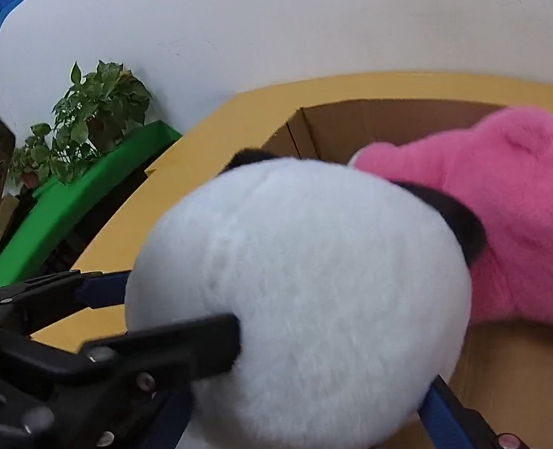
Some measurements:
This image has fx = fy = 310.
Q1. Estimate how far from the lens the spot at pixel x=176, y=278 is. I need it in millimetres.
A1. 97 mm

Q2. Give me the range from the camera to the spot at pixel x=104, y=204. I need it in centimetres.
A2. 101.3 cm

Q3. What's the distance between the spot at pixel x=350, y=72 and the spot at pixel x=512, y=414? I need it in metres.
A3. 0.779 m

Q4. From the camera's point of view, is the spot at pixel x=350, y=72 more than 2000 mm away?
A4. No

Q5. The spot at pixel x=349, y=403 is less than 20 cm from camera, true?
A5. Yes

